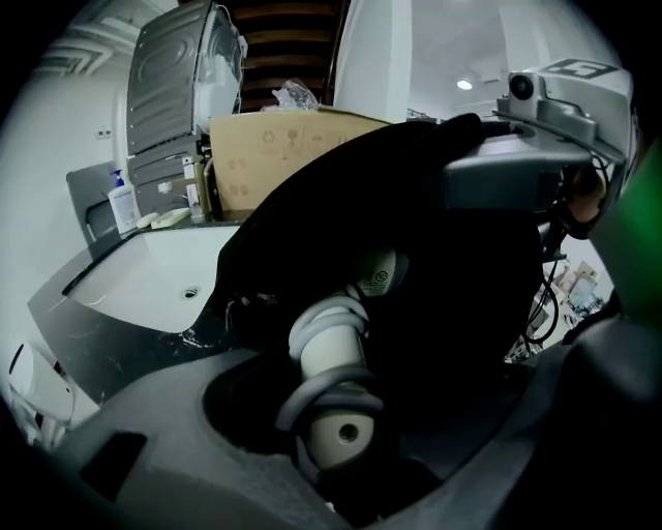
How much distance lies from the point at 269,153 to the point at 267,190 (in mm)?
104

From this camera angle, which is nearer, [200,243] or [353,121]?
[353,121]

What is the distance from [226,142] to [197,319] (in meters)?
0.444

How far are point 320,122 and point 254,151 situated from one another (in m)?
0.180

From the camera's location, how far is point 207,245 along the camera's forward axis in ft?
1.141

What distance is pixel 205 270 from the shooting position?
35.9cm

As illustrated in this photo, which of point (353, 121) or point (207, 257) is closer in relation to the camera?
point (353, 121)

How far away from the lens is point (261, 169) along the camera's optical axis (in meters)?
0.361

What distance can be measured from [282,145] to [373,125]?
0.769ft

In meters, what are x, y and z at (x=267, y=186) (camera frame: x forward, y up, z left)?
(0.397, 0.216, 0.180)

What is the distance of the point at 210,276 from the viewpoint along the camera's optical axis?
1.178 feet

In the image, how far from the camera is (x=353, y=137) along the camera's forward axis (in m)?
0.327

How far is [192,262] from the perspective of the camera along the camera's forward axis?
0.351 metres

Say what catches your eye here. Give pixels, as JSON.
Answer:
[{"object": "bag", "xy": [455, 268]}, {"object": "hair dryer", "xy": [334, 346]}]

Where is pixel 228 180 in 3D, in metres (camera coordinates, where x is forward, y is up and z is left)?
(0.370, 0.239, 0.297)

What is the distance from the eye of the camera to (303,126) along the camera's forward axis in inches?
11.84

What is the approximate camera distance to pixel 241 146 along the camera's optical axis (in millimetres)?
314
